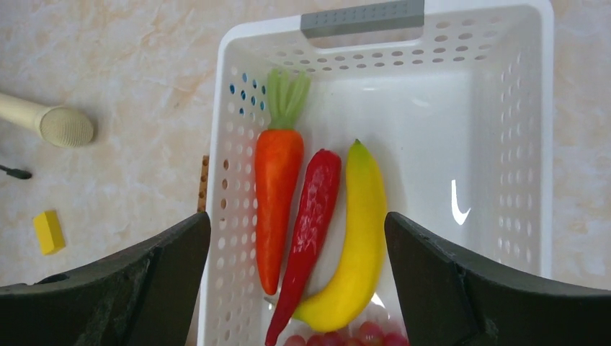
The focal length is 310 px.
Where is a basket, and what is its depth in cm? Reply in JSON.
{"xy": [439, 96], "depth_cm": 25.8}
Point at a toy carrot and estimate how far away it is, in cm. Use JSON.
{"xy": [279, 151], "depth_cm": 25.6}
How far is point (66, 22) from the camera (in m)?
0.417
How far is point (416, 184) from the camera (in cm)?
25.9
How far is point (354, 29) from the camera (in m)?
0.206
